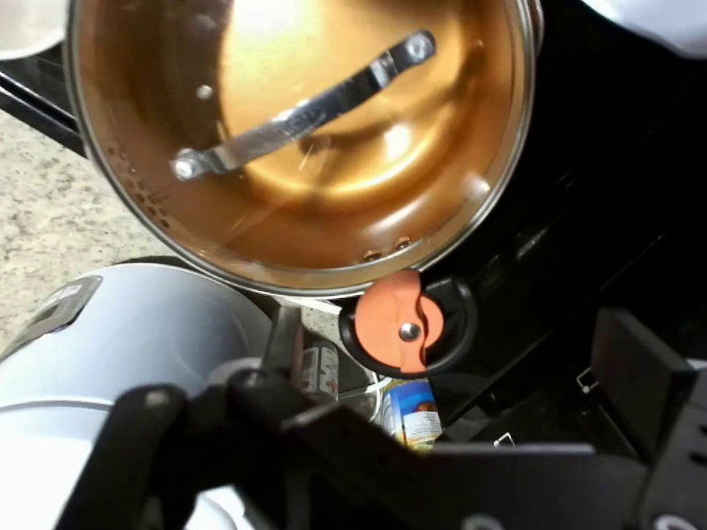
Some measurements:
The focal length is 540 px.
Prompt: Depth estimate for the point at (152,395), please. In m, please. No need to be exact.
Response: 0.11

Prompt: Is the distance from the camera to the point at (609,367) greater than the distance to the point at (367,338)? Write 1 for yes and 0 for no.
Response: 0

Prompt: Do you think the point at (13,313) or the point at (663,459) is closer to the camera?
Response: point at (663,459)

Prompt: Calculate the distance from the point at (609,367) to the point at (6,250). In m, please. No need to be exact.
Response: 0.55

